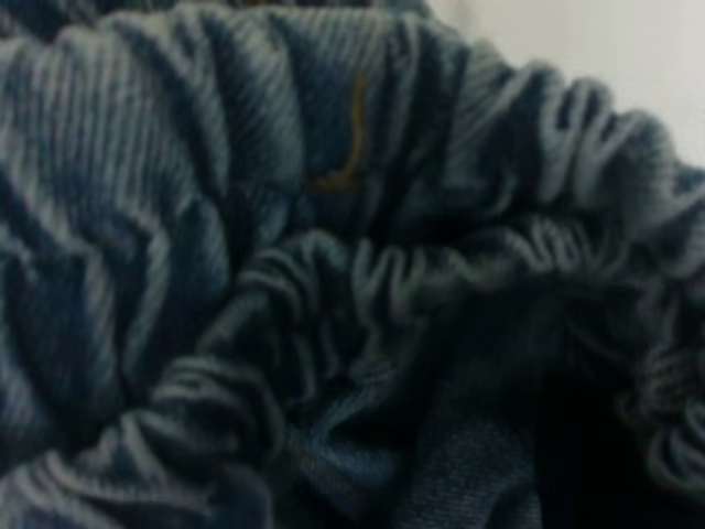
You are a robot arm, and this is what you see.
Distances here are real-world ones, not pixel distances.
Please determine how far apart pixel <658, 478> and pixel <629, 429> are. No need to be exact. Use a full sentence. A straight line from pixel <658, 478> to pixel <629, 429> would be 11 mm long.
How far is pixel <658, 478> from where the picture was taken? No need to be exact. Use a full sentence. The distance from the camera to pixel <658, 478> is 100 mm.
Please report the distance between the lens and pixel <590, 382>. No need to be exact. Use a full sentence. The estimated depth of pixel <590, 382> from the camera is 118 mm.
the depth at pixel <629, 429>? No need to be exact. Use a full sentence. Measured from the camera, pixel <629, 429> is 110 mm away.
